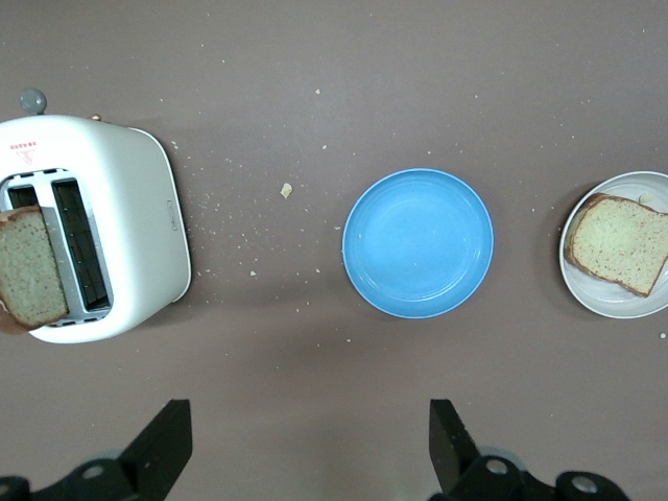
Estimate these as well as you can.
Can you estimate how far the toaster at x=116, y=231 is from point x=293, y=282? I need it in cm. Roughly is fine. Best guess: 24 centimetres.
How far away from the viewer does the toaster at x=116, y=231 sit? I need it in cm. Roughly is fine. Around 39 centimetres.
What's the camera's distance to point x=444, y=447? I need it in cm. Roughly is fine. It's 13 centimetres away.
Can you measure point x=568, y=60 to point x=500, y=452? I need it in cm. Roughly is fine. Approximately 56 centimetres.
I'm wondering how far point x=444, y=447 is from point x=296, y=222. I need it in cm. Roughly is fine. About 44 centimetres, straight-line.
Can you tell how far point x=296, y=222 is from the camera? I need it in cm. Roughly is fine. Roughly 55 centimetres from the viewpoint.
